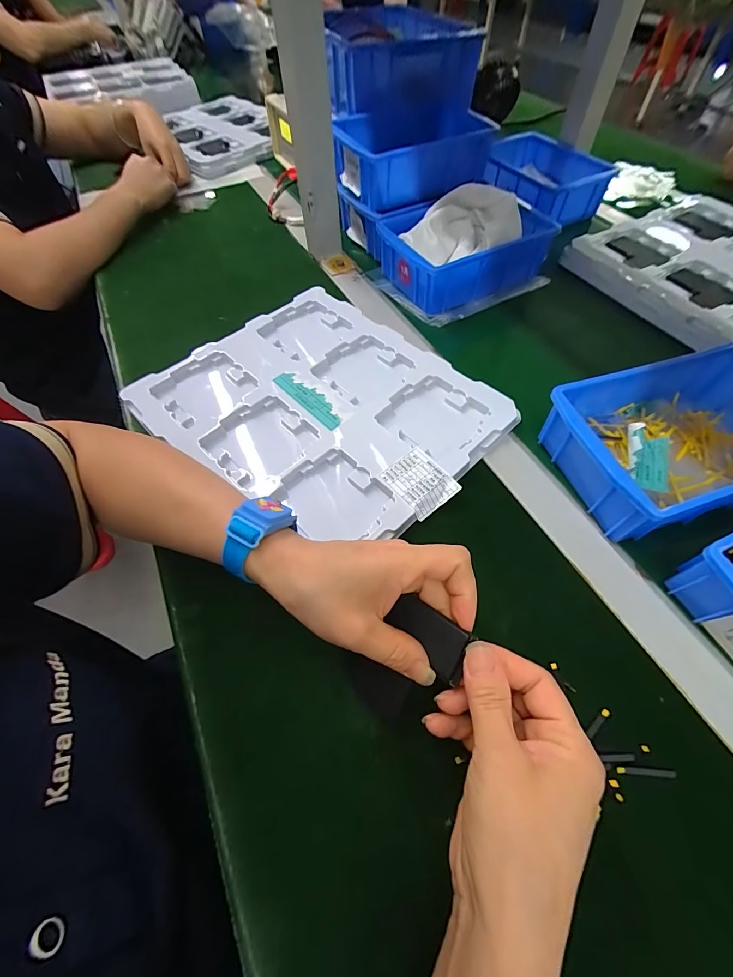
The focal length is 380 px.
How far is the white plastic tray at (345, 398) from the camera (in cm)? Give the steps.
Edge pixels: (122, 390), (519, 420)
Physical size ≈ 41.6 cm
Size in the image = √((519 − 122)² + (420 − 390)²) = 398 px
Depth = focal length × physical size ÷ size in the image = 380 × 41.6 ÷ 398 = 39.7 cm
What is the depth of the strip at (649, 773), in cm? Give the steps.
Edge pixels: (615, 769), (676, 775)
Physical size ≈ 3.7 cm
Size in the image = √((676 − 615)² + (775 − 769)²) = 61 px
Depth = focal length × physical size ÷ size in the image = 380 × 3.7 ÷ 61 = 23.0 cm
